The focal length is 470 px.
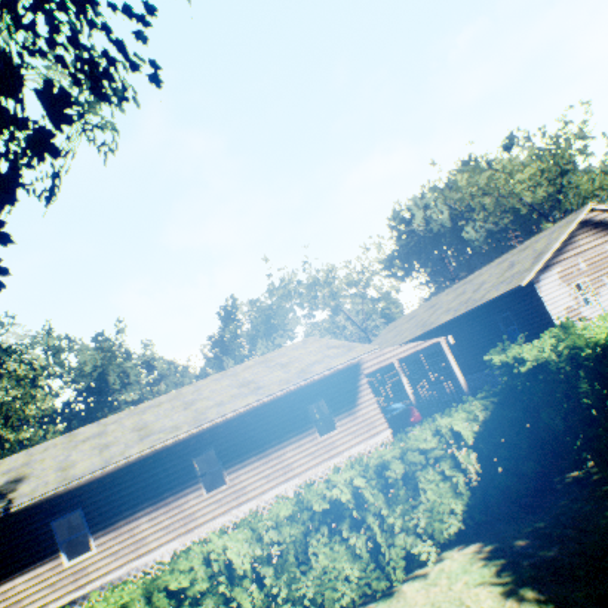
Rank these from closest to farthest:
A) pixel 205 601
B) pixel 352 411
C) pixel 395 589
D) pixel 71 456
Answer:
pixel 205 601
pixel 395 589
pixel 71 456
pixel 352 411

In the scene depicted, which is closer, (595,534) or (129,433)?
(595,534)

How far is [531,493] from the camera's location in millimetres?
9442

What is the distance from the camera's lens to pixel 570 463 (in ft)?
30.6

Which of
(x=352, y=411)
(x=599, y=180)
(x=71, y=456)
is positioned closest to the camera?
(x=71, y=456)

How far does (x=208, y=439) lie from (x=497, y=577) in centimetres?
1268

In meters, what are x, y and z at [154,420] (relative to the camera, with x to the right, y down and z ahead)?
(-6.14, 4.86, 19.19)

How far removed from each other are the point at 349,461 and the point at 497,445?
10.8 ft

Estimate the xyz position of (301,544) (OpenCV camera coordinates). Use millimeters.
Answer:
(-45, 4226, 8064)

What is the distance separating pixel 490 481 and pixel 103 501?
43.3 feet

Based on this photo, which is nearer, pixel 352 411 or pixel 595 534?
pixel 595 534

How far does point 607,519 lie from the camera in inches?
303

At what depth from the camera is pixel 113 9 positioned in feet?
22.8

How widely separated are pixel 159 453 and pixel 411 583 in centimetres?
1165

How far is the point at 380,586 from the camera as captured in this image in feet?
26.7

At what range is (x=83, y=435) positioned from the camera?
20.2 m

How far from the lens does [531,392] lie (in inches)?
371

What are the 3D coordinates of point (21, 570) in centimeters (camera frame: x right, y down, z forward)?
(-929, 880, 1503)

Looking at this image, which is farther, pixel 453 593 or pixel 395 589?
pixel 395 589

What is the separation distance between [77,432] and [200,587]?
16.2 m

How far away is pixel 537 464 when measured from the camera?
9.83 metres

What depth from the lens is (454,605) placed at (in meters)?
7.13

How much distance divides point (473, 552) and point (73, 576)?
1363 cm
